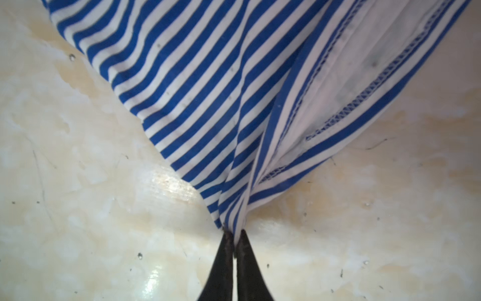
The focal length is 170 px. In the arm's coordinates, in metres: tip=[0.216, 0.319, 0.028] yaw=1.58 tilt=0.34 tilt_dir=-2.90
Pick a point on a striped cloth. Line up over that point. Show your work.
Striped cloth: at (252, 85)
Where the gripper would land: (234, 220)
Gap right in the image: about 0.011 m
Gap up in the image: about 0.079 m
Image right, in the arm's axes = (cos(yaw), sin(yaw)) = (cos(1.58), sin(1.58)) = (-0.009, 1.000)
Image up, in the arm's axes = (-sin(yaw), cos(yaw)) = (-1.000, -0.009)
Move = gap right * image right + gap up * image up = 0.011 * (-0.009, 1.000) + 0.079 * (-1.000, -0.009) = (-0.079, 0.010) m
Target = tip + move = (0.216, 0.319) + (-0.079, 0.010) = (0.137, 0.329) m
Distance to move = sqrt((-0.079)^2 + 0.010^2) = 0.080 m
Already lined up (within 0.02 m)? 0.080 >= 0.02, so no
